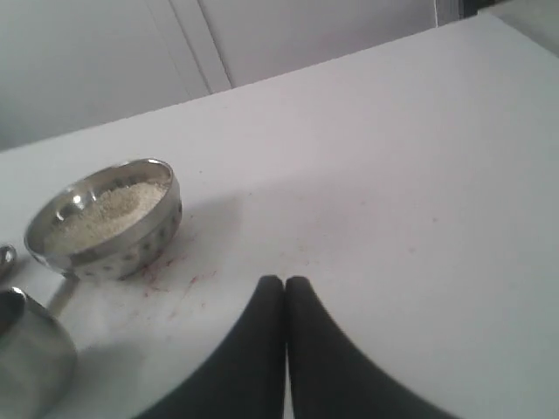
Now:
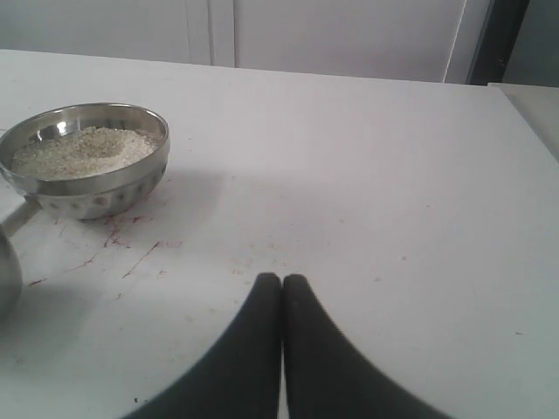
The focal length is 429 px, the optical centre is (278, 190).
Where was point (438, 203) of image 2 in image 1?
[457, 155]
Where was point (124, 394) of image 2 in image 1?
out of view
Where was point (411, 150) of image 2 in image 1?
[416, 111]
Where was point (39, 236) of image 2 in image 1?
[87, 304]
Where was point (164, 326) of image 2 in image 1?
hidden
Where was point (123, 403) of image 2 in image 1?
out of view
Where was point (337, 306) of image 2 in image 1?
[378, 289]
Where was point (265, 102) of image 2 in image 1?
[263, 113]
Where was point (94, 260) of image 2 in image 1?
[140, 312]
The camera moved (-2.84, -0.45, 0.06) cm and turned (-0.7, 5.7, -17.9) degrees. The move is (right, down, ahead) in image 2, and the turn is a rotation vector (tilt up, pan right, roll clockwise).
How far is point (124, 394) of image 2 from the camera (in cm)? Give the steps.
In image 1: out of view, so can't triangulate
Depth ≈ 26.3 cm
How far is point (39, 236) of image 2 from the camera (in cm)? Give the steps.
In image 1: (87, 304)
Lens distortion: small
Corrected for the turn = (87, 304) rotated by (0.7, -5.7, 17.9) degrees = (7, 230)
Parallax in x = 7 − 39 = -32 px
Pixels from centre = 7 − 278 = -271 px
Depth = (focal length × move right − pixels from centre × move ahead) ÷ parallax = (429 × (-2.84) − (-271) × 0.06) ÷ (-32) = (-1218.36 − (-16.26)) ÷ (-32) = -1202.1 ÷ (-32) = 37.6 cm
